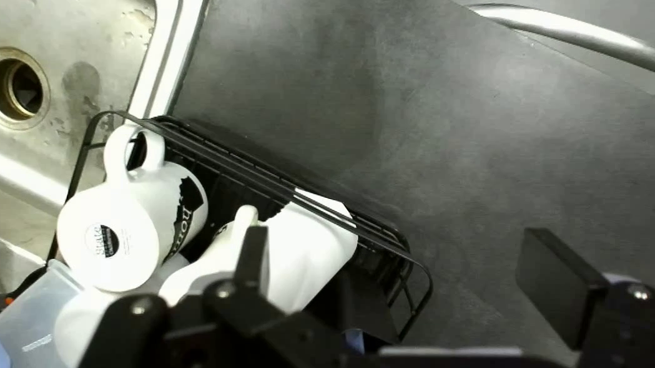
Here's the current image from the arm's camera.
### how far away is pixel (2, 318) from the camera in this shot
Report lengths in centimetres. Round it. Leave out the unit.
33

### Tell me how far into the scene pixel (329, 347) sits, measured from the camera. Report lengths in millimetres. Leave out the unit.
87

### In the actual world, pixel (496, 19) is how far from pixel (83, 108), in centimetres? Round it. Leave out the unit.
55

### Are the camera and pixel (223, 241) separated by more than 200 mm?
yes

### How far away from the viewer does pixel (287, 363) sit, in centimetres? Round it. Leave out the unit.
8

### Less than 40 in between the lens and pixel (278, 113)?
yes

